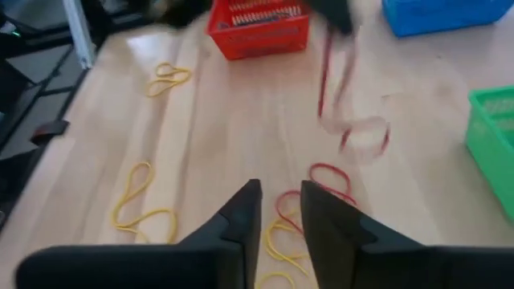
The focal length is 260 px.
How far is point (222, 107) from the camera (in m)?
0.35
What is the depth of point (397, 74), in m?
0.32
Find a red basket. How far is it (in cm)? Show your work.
Location: (255, 27)
Endpoints: (206, 30), (307, 30)
Size in pixels = 307 - 206 = 101 px
Real size: about 14.3 cm
Depth = focal length * real size / size in pixels = 260 * 14.3 / 101 = 36.8 cm
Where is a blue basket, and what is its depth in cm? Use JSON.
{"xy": [414, 16], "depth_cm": 32.7}
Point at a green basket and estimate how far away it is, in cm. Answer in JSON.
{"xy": [490, 137], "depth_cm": 20.3}
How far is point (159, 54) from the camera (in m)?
0.46
